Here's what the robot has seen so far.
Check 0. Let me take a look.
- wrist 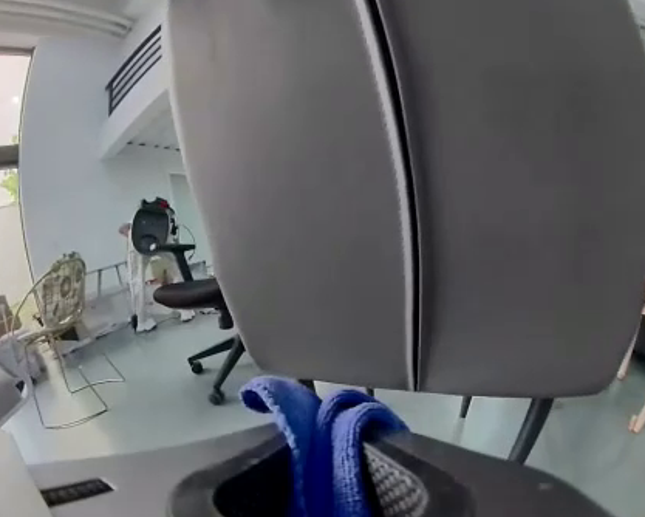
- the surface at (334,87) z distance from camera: 12.4 centimeters.
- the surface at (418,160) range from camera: 12.4 centimeters.
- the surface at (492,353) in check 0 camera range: 14.5 centimeters.
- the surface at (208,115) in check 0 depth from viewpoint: 16.0 centimeters.
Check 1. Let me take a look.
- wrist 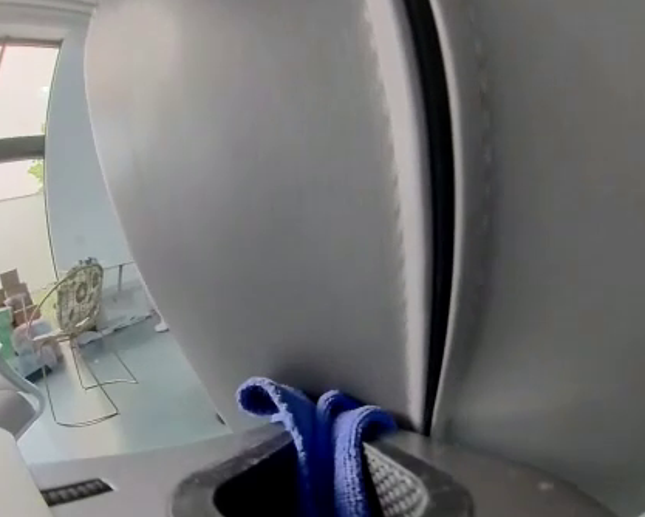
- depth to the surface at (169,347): 167.8 centimeters.
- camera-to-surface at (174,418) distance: 83.6 centimeters.
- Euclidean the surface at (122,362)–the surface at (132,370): 23.5 centimeters.
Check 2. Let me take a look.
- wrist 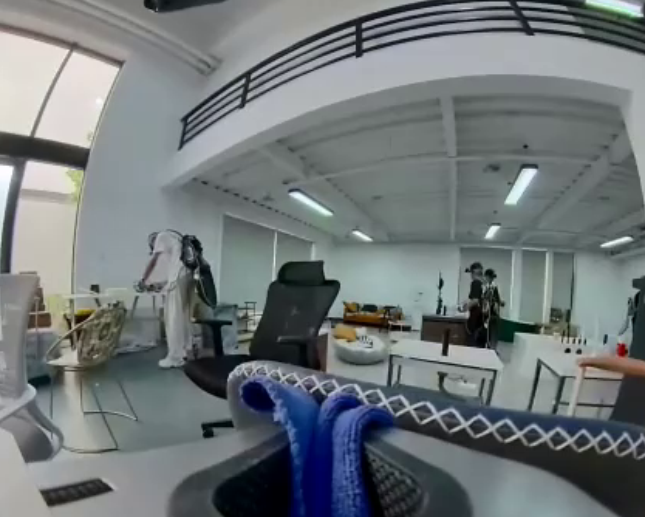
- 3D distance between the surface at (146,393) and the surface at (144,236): 251.0 centimeters.
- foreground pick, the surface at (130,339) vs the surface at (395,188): The surface at (130,339).
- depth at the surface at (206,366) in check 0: 117.9 centimeters.
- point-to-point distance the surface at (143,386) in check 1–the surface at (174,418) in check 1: 50.1 centimeters.
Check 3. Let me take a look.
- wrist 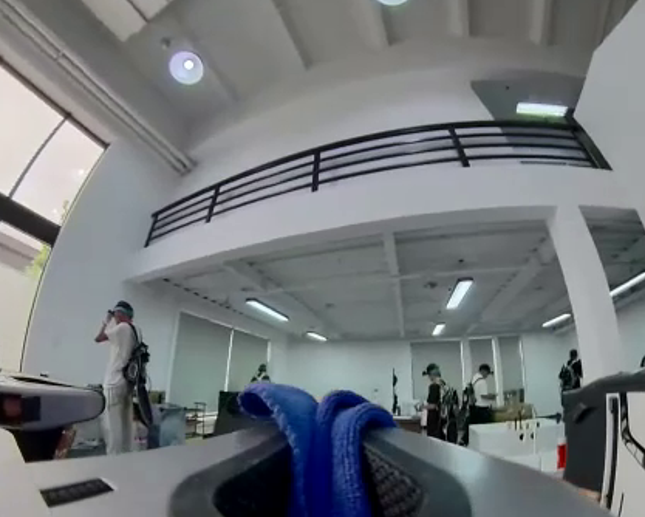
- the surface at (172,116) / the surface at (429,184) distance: 504.9 centimeters.
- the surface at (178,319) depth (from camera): 385.5 centimeters.
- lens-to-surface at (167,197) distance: 403.0 centimeters.
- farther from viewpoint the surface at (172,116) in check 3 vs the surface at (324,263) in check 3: The surface at (172,116) in check 3.
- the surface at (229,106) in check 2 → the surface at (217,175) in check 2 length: 116.3 centimeters.
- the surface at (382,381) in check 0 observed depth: 19.8 centimeters.
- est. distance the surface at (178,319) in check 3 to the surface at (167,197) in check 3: 229.1 centimeters.
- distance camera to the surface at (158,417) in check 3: 254.3 centimeters.
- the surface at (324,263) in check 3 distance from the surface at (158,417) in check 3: 333.0 centimeters.
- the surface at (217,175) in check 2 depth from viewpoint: 367.4 centimeters.
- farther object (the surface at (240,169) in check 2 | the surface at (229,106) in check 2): The surface at (240,169) in check 2.
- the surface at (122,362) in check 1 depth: 141.9 centimeters.
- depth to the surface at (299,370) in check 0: 23.6 centimeters.
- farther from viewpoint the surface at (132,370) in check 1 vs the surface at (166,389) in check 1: The surface at (132,370) in check 1.
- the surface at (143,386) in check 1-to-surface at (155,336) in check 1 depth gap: 85.9 centimeters.
